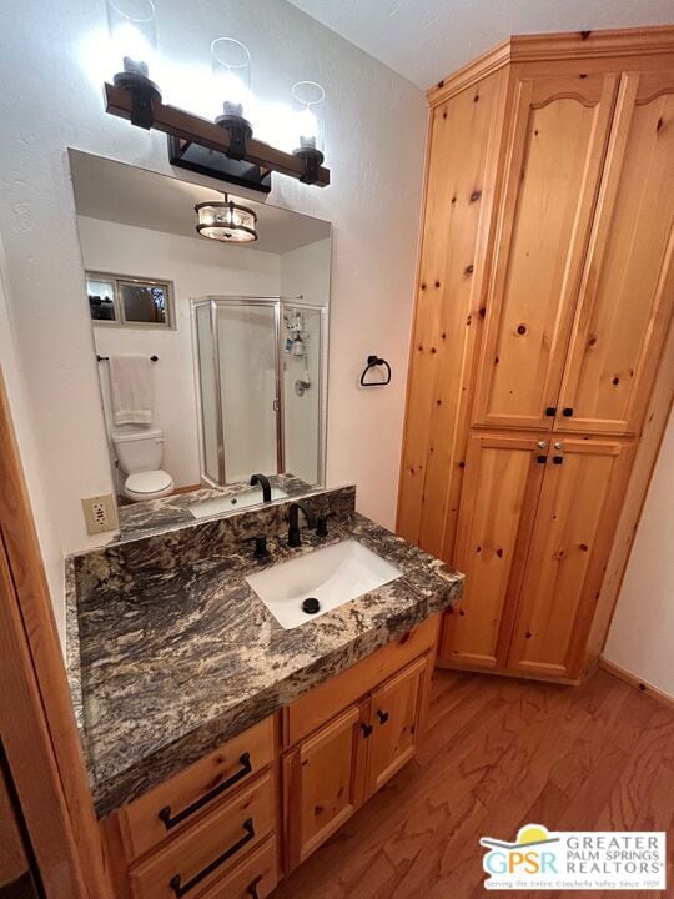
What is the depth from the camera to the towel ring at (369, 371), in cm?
145.5
